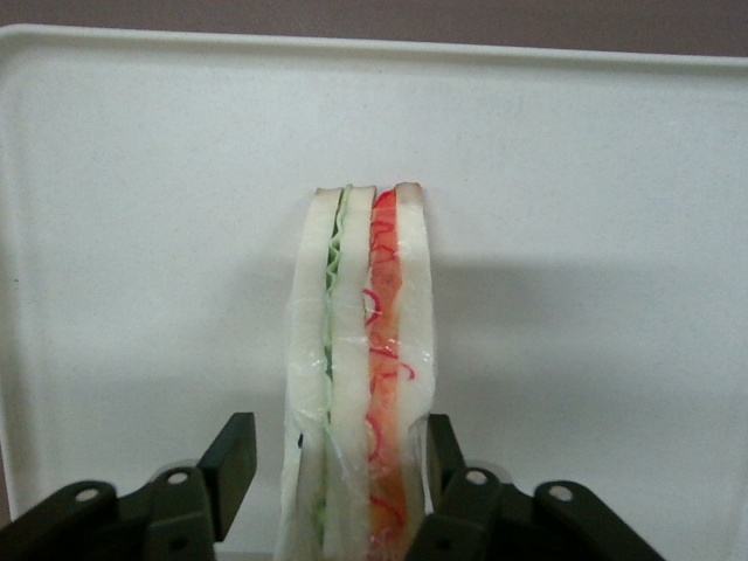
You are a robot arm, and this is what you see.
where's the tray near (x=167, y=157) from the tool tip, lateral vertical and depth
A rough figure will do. 3 inches left, 4 inches up and 2 inches forward
